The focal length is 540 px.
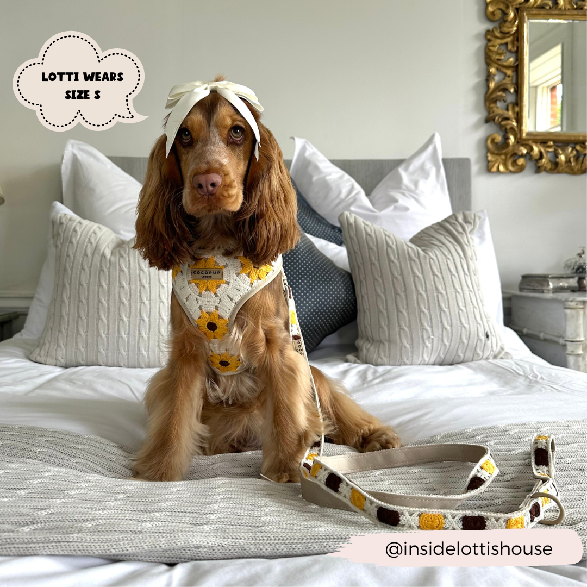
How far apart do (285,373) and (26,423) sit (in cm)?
59

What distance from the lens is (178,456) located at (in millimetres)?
1068

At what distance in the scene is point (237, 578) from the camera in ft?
1.98

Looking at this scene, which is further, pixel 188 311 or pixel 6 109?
pixel 6 109

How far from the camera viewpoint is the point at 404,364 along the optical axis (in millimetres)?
1859

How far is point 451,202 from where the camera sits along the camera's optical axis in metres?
2.73

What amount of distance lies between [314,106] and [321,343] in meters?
1.26

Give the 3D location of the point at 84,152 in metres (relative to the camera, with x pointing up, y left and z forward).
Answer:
(0.65, 0.96, 2.50)

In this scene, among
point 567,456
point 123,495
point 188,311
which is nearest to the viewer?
point 123,495

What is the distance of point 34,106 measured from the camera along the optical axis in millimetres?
2615

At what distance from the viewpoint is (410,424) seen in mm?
1267

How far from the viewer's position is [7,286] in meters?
2.73

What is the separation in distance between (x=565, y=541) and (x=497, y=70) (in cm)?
263

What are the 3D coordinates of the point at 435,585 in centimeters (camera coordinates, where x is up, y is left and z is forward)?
(-32, -15, 58)

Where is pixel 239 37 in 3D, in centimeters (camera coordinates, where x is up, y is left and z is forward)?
(127, 27, 269)

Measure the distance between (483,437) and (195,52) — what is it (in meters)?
2.36

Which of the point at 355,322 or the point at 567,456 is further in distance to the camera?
the point at 355,322

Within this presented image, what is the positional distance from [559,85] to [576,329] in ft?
4.44

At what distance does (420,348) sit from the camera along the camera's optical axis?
1842 mm

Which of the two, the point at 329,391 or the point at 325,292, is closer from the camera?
the point at 329,391

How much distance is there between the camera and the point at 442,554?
64 centimetres

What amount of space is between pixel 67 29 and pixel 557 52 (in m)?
2.46

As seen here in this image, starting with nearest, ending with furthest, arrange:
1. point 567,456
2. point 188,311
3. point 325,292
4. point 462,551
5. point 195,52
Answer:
point 462,551, point 567,456, point 188,311, point 325,292, point 195,52
